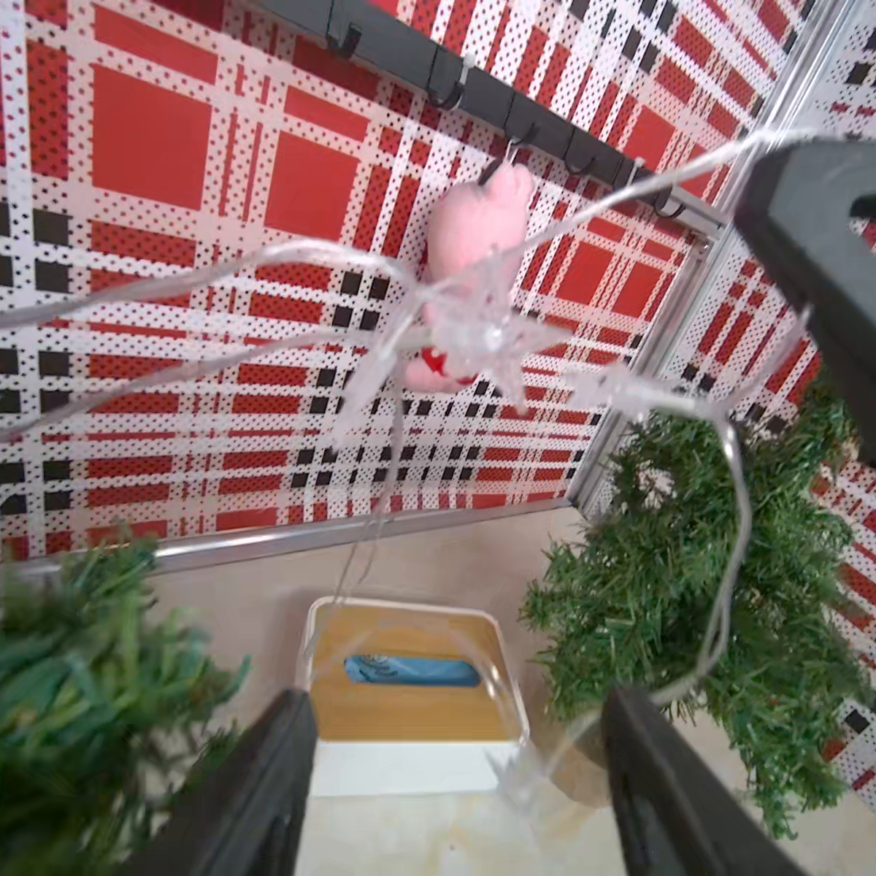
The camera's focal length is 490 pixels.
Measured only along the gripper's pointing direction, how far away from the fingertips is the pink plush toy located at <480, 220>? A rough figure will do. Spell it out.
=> thirty-seven centimetres
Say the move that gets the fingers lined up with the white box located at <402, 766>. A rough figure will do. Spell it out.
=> four centimetres left / twenty-eight centimetres down
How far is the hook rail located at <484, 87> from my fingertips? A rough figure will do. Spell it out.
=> forty-three centimetres
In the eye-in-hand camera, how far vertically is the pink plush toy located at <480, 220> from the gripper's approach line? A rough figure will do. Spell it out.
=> five centimetres up
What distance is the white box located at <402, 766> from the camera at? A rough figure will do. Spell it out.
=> thirty-six centimetres
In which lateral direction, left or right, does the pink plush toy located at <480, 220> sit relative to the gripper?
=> right
